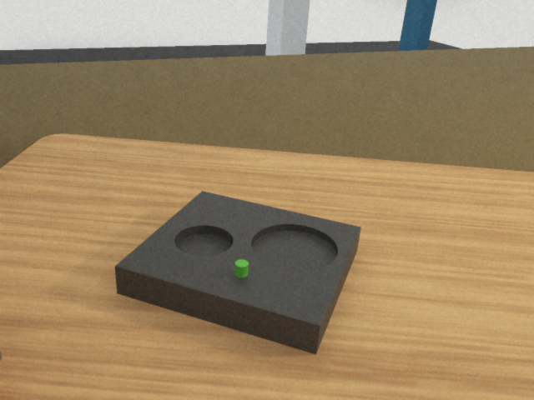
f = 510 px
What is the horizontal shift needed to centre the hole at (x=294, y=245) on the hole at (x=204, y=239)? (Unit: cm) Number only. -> 5
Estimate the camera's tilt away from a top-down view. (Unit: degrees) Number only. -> 63
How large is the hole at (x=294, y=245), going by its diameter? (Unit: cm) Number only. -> 5
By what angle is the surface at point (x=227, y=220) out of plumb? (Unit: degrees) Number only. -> 90
